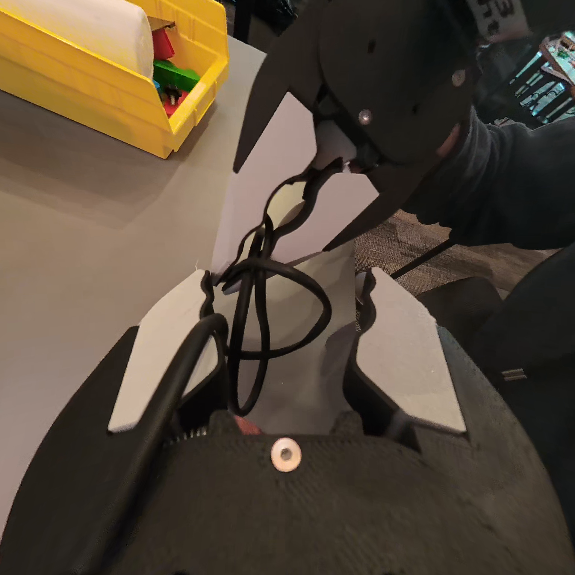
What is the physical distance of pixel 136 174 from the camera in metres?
0.302

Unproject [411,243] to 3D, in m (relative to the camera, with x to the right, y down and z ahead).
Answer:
(0.783, -0.276, 1.526)

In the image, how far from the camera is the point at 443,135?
0.112 metres

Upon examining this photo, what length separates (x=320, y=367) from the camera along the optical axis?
0.284 m

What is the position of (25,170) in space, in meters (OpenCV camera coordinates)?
(-0.283, -0.126, 0.261)

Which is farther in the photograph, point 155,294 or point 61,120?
point 61,120

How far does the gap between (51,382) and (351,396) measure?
0.258 meters

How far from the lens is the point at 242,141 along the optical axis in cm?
10.8

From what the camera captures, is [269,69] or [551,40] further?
[551,40]

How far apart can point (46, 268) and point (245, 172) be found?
24.7cm

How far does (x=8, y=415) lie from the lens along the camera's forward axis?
187 mm

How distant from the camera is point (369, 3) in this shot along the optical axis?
9.1 cm

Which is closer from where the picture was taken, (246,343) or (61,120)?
(246,343)

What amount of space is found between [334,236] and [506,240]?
0.342m

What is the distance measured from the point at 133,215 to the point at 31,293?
0.120m

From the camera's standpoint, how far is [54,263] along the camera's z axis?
237mm

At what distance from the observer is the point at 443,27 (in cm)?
9.6

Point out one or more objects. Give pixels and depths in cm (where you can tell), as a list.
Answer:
- black looped cable [311,298]
- yellow bin [174,118]: 29.1 cm
- dark sleeve [497,186]: 29.4 cm
- grey table [78,233]: 25.4 cm
